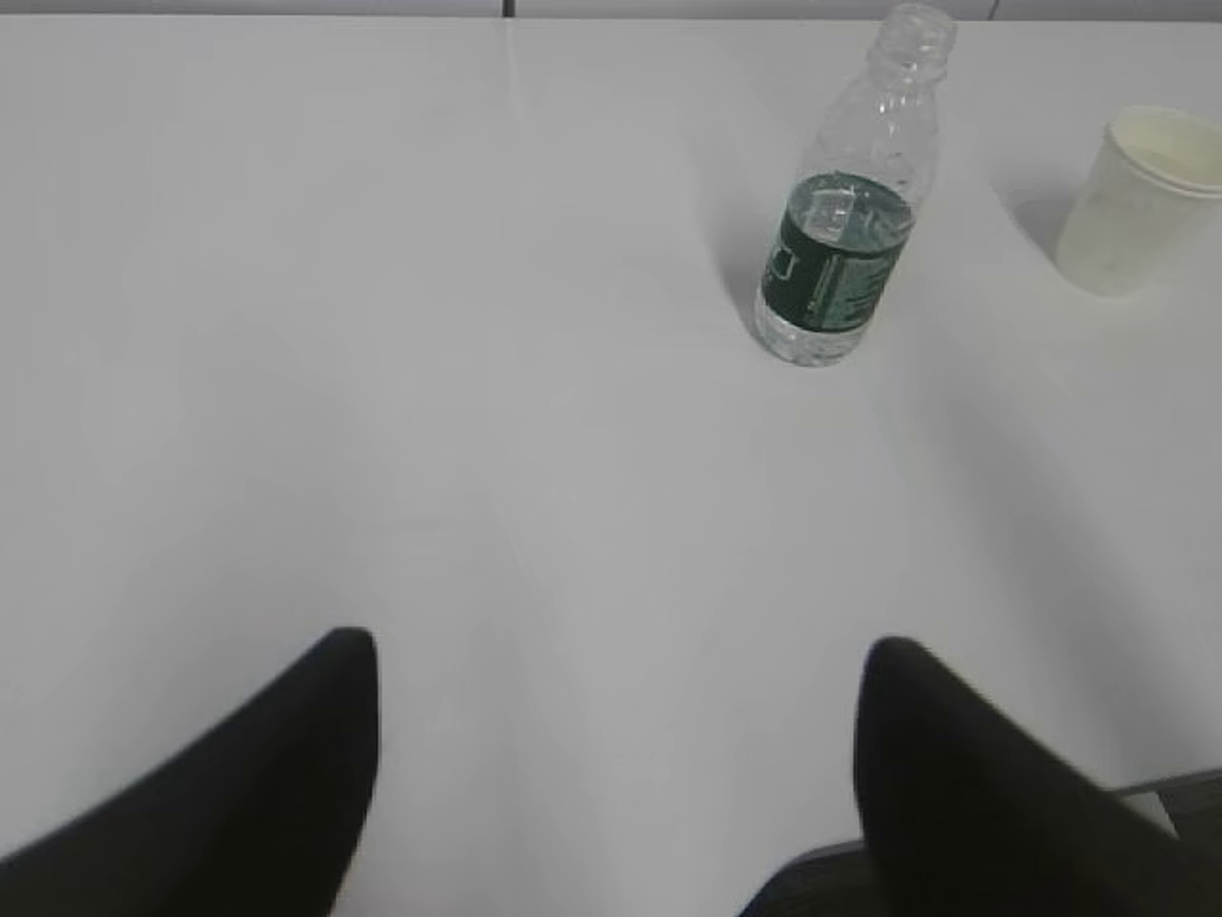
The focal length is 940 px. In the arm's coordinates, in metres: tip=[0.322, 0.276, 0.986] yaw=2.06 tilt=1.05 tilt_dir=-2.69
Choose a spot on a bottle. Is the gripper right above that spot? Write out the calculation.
Bottle: at (867, 167)
Where the gripper would land: below the picture
Offset right in the picture ~ 0.110 m
Offset up in the picture ~ 0.288 m
Picture right, in the arm's axes = (cos(yaw), sin(yaw)) = (cos(2.06), sin(2.06)) = (-0.470, 0.883)
Picture up, in the arm's axes = (-sin(yaw), cos(yaw)) = (-0.883, -0.470)
Move = offset right * picture right + offset up * picture up = 0.110 * (-0.470, 0.883) + 0.288 * (-0.883, -0.470) = (-0.306, -0.038) m
Goal = tip + move = (0.322, 0.276) + (-0.306, -0.038) = (0.016, 0.238) m
Length of the move = sqrt((-0.306)**2 + (-0.038)**2) = 0.308 m
Lined up (within 0.02 m)? 0.308 >= 0.02, so no
